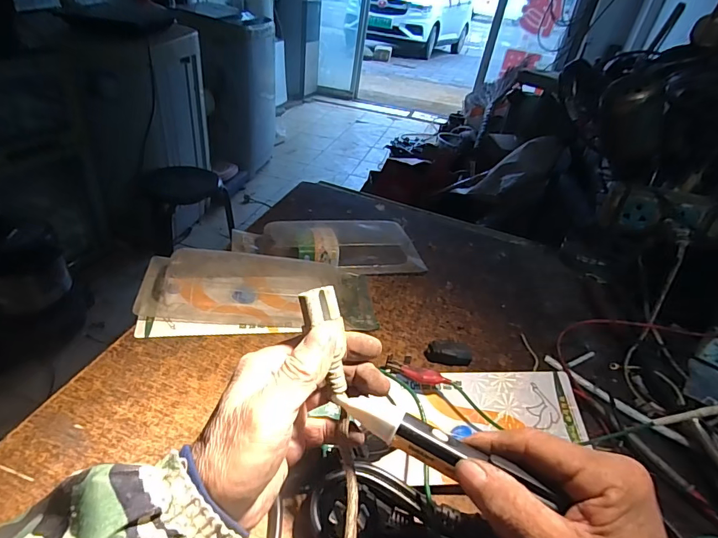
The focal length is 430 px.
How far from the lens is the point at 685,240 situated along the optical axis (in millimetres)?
491

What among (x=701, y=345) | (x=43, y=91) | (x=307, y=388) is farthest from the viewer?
(x=43, y=91)

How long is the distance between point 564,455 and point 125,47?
1755mm

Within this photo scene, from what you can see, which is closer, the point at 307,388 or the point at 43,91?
the point at 307,388

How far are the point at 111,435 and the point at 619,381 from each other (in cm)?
48.0

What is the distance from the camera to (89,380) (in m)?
0.347

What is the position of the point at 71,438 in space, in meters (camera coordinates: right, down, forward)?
(-0.219, 0.129, 0.307)

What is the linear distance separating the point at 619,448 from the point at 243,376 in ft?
1.131

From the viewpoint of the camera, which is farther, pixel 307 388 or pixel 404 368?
pixel 404 368

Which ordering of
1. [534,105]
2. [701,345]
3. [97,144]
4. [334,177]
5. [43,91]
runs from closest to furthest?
[701,345], [43,91], [97,144], [534,105], [334,177]

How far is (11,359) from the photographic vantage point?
4.051 ft

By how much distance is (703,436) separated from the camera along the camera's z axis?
0.390 m

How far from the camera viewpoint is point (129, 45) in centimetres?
143.4

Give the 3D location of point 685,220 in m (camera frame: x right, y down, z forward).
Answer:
(0.366, -0.055, 0.517)

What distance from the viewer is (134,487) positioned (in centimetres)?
20.5

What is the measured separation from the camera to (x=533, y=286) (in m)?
0.586

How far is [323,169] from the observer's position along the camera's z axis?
283.5 cm

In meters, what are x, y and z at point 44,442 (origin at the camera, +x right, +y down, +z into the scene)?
(-0.236, 0.131, 0.300)

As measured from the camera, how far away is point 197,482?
21.1 cm

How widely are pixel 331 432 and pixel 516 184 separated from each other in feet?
4.790

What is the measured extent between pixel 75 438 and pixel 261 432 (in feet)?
0.631

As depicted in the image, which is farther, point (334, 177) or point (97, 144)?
point (334, 177)

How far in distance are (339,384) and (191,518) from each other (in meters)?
0.109
